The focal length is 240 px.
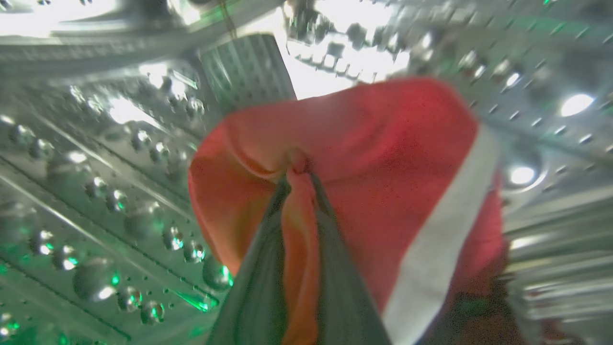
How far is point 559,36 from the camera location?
0.663ft

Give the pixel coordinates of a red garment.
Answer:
(383,158)

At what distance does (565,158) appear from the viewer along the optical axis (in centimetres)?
22.5
